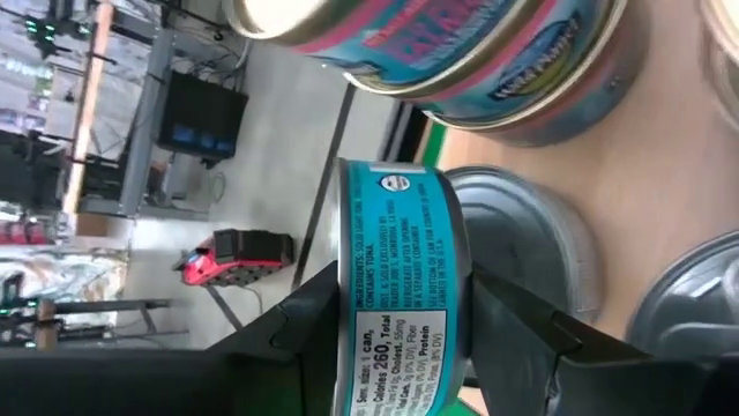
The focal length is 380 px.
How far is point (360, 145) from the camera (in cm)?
162.8
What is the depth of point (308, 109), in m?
1.945
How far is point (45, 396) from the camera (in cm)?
3.6
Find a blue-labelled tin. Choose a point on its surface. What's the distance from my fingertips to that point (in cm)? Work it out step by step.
Where the fingertips would meet: pixel (407, 276), depth ≈ 11.0 cm
Blue-labelled tin: pixel (404, 252), depth ≈ 9.0 cm
Forward = object depth - fingertip depth = 9.0 - 11.0 = -2.0 cm
Right of the fingertips ≈ -0.2 cm
Down from the fingertips ≈ -0.9 cm
Distance = sqrt(forward^2 + right^2 + down^2) = sqrt((-2.0)^2 + (-0.2)^2 + (-0.9)^2) = 2.2 cm
